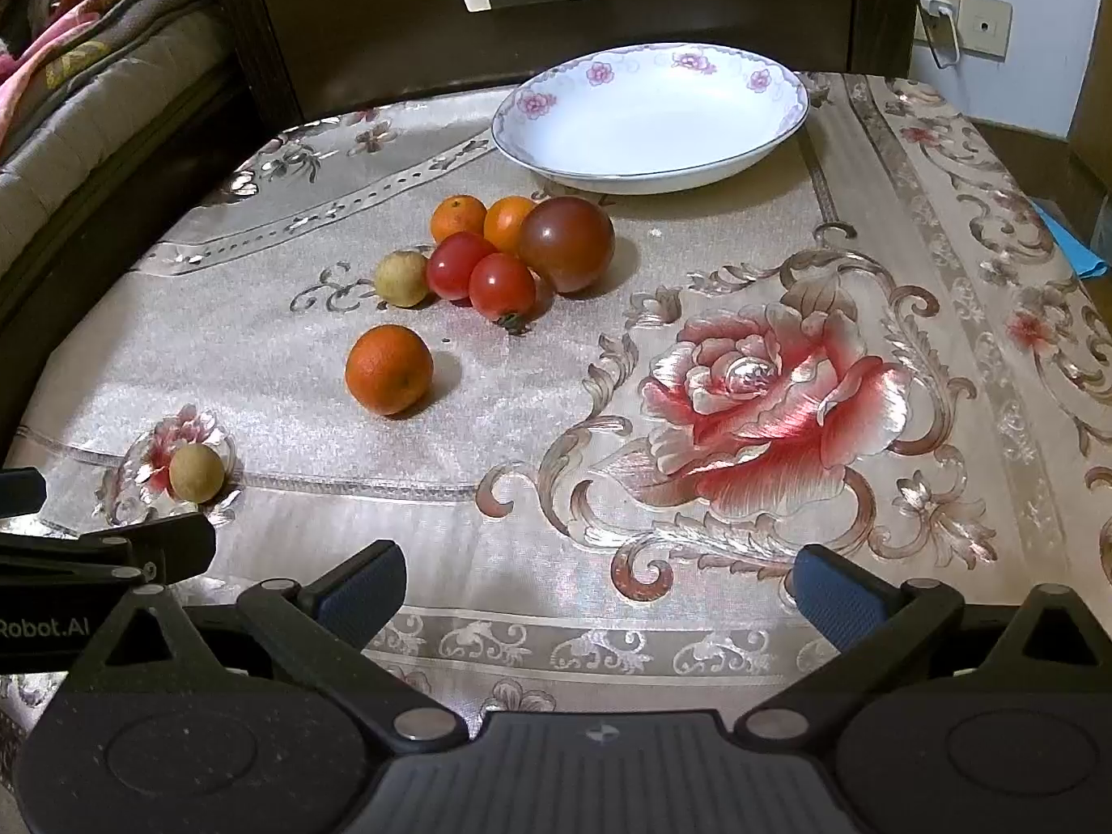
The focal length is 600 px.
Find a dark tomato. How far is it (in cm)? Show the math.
Position in the image: (452, 261)
Edges: (437, 295), (475, 233)
Size in the image = sqrt((475 - 437)**2 + (295 - 233)**2) = 73 px
Actual size ~ 3.3 cm
Distance from the camera = focal length * actual size / size in the image = 600 * 3.3 / 73 = 27.1 cm
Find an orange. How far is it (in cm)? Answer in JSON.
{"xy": [389, 363], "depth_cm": 21.9}
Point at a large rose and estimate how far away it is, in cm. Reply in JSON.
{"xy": [771, 400], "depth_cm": 21.4}
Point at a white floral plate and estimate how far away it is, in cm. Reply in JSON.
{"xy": [641, 119], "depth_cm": 34.9}
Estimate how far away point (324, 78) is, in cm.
40.9
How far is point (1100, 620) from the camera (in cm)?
13.4
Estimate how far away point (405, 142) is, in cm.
38.6
